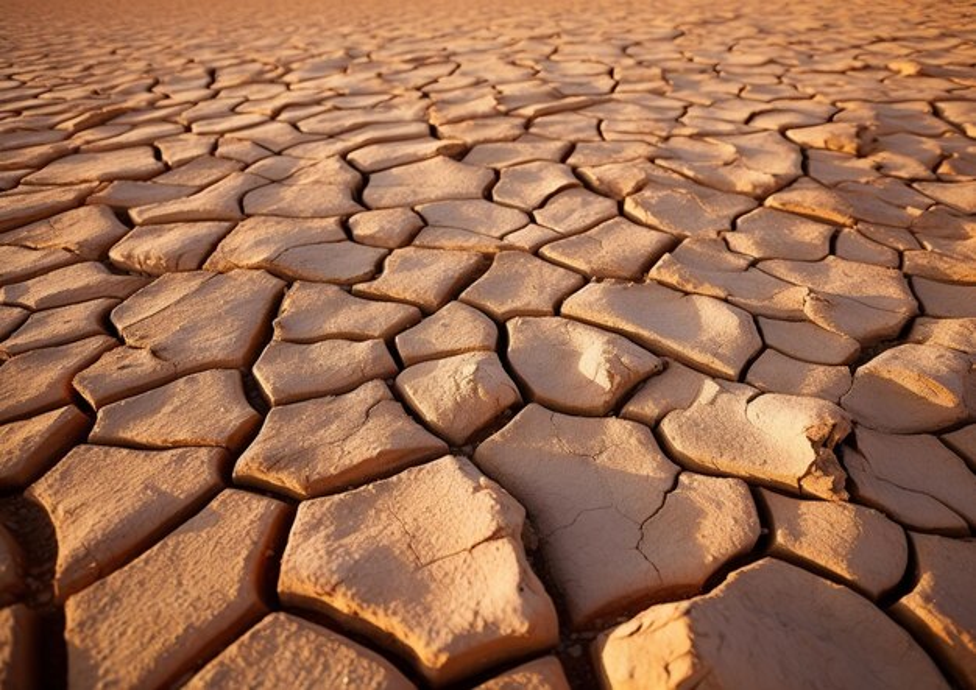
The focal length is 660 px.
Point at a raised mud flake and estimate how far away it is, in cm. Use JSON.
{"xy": [615, 508], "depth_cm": 47.0}
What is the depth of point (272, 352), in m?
0.621
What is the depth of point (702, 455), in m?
0.506
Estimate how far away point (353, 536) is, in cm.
44.6
